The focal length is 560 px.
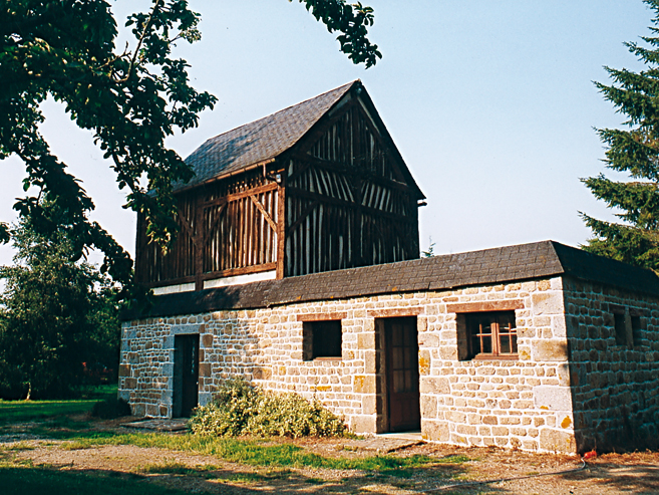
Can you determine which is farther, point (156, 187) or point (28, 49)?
point (156, 187)

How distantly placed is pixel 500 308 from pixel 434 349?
4.06 ft

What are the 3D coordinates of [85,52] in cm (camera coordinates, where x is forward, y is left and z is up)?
(821, 363, 290)

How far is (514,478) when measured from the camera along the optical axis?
6.31m

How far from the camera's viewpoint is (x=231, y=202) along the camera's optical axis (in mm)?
13383

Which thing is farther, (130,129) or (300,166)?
(300,166)

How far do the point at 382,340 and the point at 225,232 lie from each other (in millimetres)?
5519

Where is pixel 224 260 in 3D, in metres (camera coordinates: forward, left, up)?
(13.22, 2.52, -0.31)

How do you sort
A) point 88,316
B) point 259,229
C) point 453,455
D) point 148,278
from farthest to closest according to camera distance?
point 88,316
point 148,278
point 259,229
point 453,455

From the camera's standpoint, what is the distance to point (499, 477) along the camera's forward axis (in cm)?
638

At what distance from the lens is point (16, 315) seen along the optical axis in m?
20.1

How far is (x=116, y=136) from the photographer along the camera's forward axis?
25.9 feet

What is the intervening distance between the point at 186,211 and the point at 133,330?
334 centimetres

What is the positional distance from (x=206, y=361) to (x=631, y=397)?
8.05 m

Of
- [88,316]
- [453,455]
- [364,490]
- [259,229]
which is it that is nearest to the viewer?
[364,490]

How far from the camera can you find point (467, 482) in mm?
6168

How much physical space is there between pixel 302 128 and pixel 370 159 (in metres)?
2.22

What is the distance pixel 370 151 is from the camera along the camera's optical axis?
14.8 m

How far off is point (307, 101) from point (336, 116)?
2003 mm

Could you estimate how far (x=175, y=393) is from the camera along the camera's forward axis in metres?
12.8

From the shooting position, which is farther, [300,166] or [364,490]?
[300,166]

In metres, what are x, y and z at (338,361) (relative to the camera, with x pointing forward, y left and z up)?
(9.79, -0.16, -2.01)

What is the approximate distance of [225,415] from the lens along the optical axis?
33.9 ft
